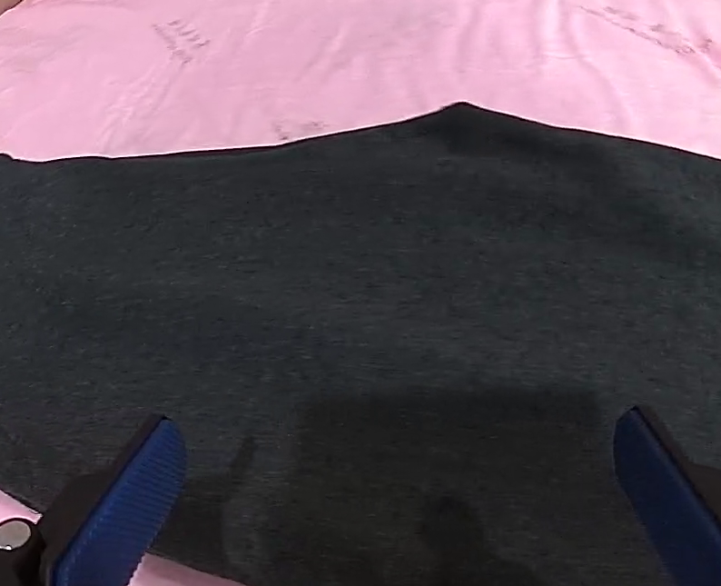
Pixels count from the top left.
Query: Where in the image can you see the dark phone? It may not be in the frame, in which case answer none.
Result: none
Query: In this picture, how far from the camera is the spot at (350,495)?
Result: 15.4 cm
